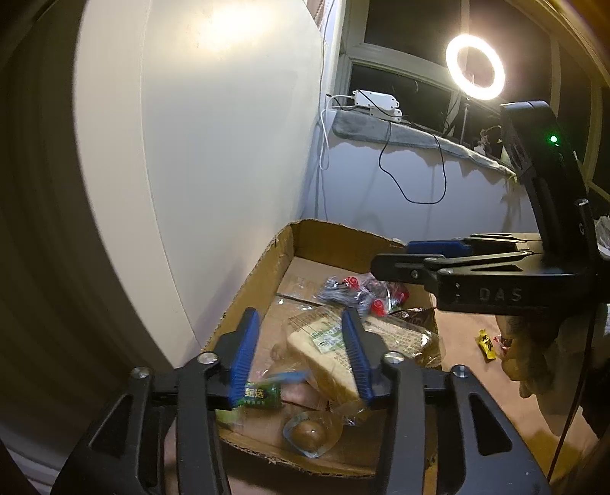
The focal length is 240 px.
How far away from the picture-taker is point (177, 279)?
0.459ft

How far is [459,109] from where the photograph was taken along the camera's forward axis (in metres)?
0.957

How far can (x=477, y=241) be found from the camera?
0.144 m

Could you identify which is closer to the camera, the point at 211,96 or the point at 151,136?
the point at 151,136

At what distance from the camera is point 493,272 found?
73mm

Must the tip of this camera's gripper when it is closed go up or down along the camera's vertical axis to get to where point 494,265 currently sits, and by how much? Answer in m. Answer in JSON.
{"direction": "up", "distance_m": 0.029}

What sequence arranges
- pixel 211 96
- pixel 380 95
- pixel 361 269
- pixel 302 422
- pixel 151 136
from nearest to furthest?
pixel 151 136
pixel 211 96
pixel 302 422
pixel 361 269
pixel 380 95

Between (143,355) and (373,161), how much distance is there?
0.690 meters

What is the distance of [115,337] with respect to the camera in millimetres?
120

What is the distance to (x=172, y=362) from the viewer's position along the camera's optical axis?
0.416 ft

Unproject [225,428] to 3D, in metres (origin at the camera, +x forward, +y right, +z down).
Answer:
(0.137, -0.058, 0.137)

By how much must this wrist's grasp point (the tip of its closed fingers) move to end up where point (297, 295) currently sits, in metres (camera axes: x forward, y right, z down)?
(0.135, -0.003, 0.014)

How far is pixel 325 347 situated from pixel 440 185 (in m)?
0.676

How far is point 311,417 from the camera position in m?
0.151

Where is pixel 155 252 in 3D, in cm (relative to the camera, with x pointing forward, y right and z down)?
(10.6, -7.6, 0.0)

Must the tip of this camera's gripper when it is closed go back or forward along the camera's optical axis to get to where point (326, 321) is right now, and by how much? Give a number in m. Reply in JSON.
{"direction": "forward", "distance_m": 0.061}

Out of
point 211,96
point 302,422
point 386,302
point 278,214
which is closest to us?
point 211,96

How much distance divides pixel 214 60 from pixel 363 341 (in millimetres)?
181

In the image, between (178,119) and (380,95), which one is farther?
(380,95)

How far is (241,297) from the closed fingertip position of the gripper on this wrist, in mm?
75

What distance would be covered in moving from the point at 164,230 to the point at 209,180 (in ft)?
0.187

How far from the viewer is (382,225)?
29.38 inches

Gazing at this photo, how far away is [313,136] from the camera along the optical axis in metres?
0.578

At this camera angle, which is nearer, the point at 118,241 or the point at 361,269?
the point at 118,241

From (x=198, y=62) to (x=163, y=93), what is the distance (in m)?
0.036

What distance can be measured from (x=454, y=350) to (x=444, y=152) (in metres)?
0.587

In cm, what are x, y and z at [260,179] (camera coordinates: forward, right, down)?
(27.6, -4.9, -8.9)
